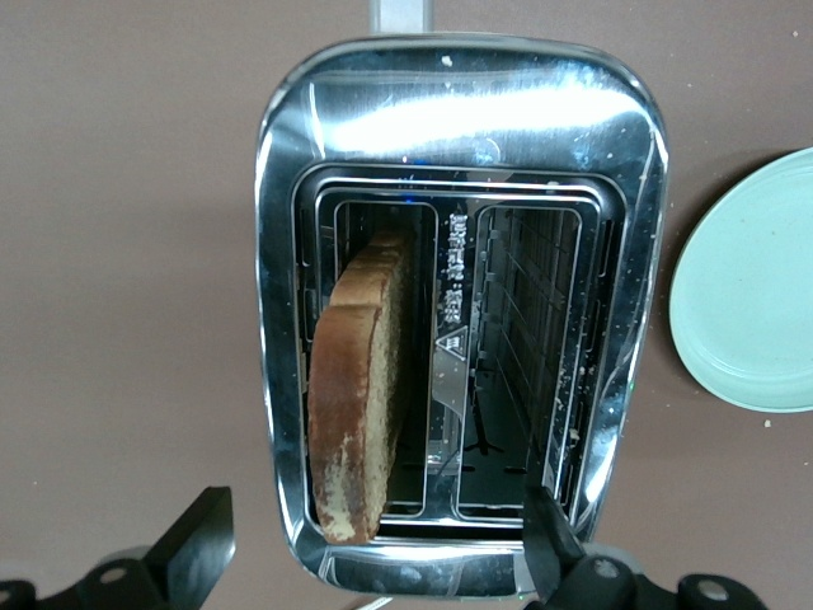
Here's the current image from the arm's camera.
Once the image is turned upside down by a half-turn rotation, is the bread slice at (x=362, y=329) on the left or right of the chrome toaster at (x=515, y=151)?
right

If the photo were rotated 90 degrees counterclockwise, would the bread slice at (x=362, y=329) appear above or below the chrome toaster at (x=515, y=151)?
below

